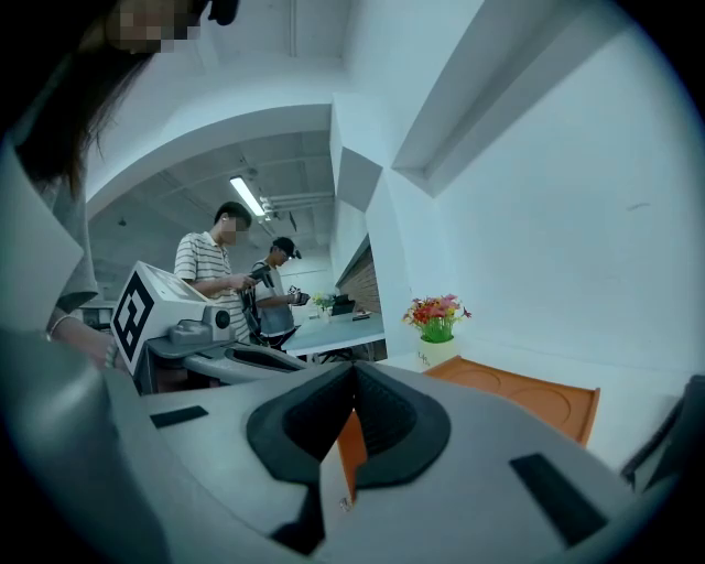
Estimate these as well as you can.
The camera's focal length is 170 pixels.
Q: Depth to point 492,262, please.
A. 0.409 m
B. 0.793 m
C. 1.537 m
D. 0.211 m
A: A
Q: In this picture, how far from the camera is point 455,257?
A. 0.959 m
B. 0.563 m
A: B
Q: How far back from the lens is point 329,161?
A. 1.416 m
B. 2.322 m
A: B
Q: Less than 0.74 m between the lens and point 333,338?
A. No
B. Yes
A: A
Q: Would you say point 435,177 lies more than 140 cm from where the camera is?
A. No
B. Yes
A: A
